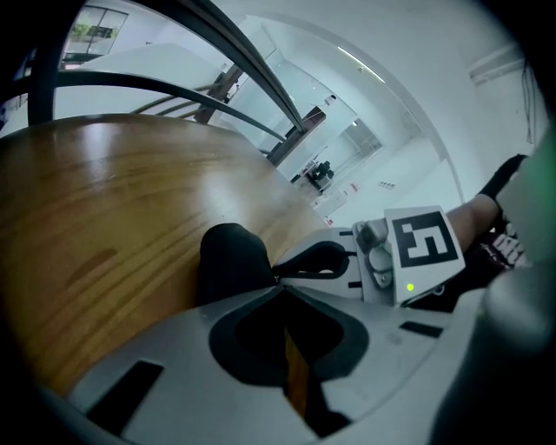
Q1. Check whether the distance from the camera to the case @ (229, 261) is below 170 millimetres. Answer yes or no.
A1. Yes

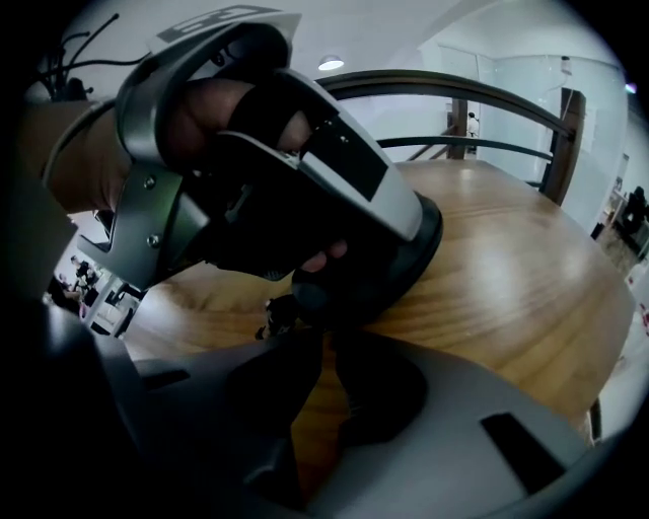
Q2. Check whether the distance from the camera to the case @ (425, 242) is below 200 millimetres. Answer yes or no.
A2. Yes

